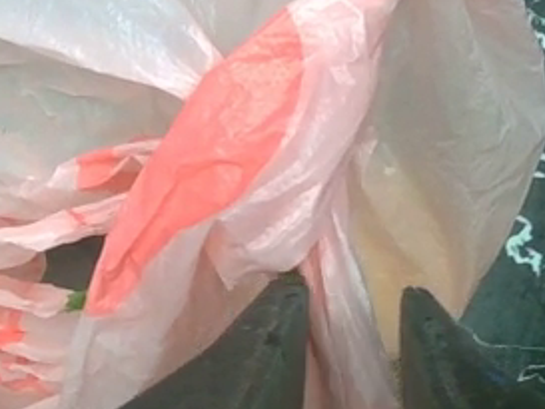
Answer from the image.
**I need to know which is nearer the camera, the spot at (204, 166) or the spot at (474, 120). Reply in plain English.**
It's the spot at (204, 166).

**From the camera's point of view, is the spot at (262, 324) or the spot at (152, 56) farther away? Reply in plain English.**
It's the spot at (152, 56).

**What is the depth value of the spot at (4, 340)? Reply in plain English.**
About 184 mm from the camera.

**how far away is the spot at (4, 340) from the spot at (474, 120)
Reply in plain English.**
Looks like 110 mm.

**From where this photo was taken, how far away is the spot at (194, 156)? Reply in plain English.**
It's about 139 mm away.

**How far away does the spot at (54, 318) sit from the point where this was shot? Reply in plain English.**
It's roughly 182 mm from the lens.

**If you measured straight from the spot at (152, 56) to the spot at (194, 156) with a ruler, what would you get? Reply in plain English.**
Approximately 26 mm.

